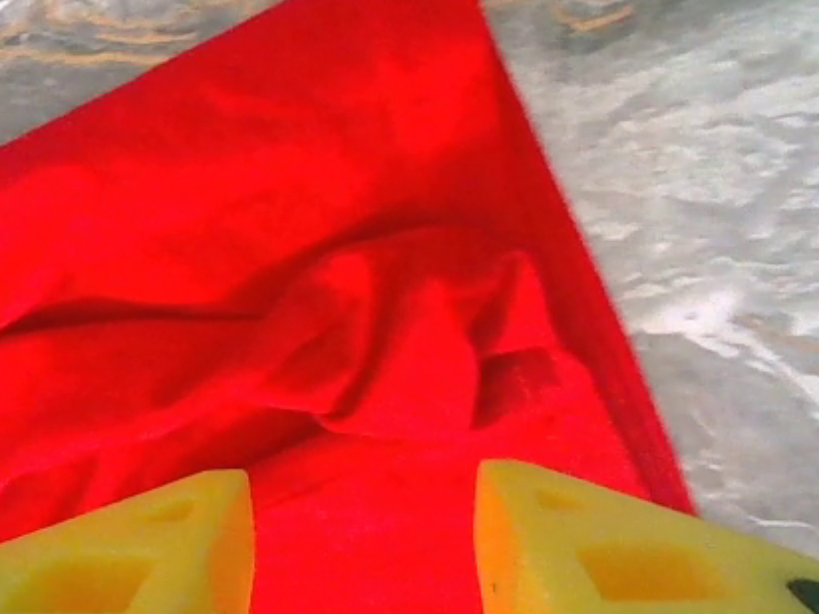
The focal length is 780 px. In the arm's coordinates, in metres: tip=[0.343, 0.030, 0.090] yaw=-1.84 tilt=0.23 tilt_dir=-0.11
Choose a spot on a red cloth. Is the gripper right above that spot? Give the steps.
Red cloth: at (295, 259)
Spot straight below the gripper: (373, 320)
Error right in the picture: about -0.016 m
Error up in the picture: about 0.011 m
Picture right, in the arm's axes = (cos(yaw), sin(yaw)) = (cos(-1.84), sin(-1.84)) = (-0.266, -0.964)
Picture up, in the arm's axes = (-sin(yaw), cos(yaw)) = (0.964, -0.266)
Move = error right * picture right + error up * picture up = -0.016 * (-0.266, -0.964) + 0.011 * (0.964, -0.266) = (0.015, 0.012) m
Goal = tip + move = (0.343, 0.030) + (0.015, 0.012) = (0.358, 0.042) m
Distance to move = sqrt(0.015^2 + 0.012^2) = 0.019 m
Lined up (within 0.02 m)? 0.019 < 0.02, so yes
